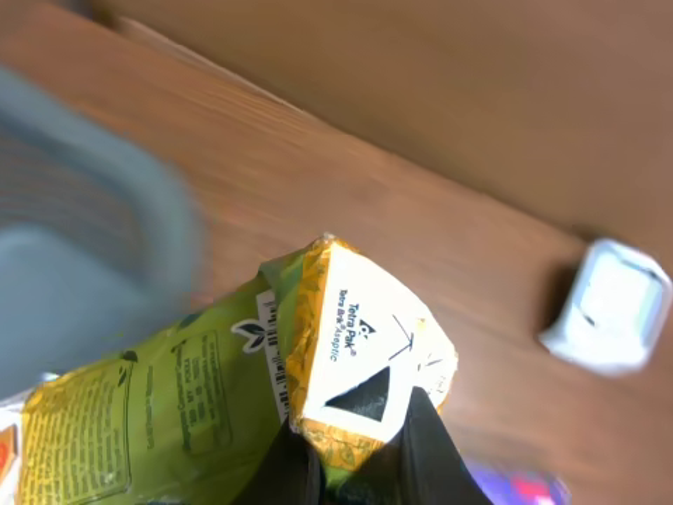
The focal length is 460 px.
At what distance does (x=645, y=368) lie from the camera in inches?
21.45

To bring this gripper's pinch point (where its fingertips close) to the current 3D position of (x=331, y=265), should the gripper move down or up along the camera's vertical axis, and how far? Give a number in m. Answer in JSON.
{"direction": "up", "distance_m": 0.032}

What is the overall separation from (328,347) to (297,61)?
52.6 cm

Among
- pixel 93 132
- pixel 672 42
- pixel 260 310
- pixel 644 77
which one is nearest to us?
pixel 260 310

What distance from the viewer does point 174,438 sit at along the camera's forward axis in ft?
0.314

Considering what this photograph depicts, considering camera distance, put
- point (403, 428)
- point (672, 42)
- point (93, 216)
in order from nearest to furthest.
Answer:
point (403, 428)
point (672, 42)
point (93, 216)

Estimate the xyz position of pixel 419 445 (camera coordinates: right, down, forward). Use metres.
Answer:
(0.012, 0.027, 0.063)

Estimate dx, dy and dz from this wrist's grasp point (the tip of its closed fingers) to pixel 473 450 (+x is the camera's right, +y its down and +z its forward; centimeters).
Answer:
(14.7, 18.2, 39.3)

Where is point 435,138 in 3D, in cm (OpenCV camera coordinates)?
(12.1, -14.0, 55.6)

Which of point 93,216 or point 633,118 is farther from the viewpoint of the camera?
point 93,216

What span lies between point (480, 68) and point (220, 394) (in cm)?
44.0

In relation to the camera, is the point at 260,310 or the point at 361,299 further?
the point at 260,310

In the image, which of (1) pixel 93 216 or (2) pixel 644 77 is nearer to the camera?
(2) pixel 644 77

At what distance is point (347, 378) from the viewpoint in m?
0.071

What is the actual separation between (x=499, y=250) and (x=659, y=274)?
0.567ft

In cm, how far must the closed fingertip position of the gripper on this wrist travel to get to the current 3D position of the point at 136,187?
19.0

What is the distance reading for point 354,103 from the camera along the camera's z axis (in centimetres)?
56.4

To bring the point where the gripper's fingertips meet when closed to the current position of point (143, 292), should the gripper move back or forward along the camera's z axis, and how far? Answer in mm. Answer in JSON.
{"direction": "forward", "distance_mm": 372}

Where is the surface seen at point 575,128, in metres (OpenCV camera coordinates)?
(0.245, -0.127, 0.457)

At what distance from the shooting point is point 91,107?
0.563m

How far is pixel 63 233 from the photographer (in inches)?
18.57

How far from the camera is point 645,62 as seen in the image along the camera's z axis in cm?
36.8

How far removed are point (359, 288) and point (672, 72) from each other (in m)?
0.425

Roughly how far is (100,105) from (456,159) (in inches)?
17.55

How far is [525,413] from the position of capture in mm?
508

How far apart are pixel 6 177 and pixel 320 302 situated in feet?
1.627

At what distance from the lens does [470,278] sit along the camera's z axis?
1.815 feet
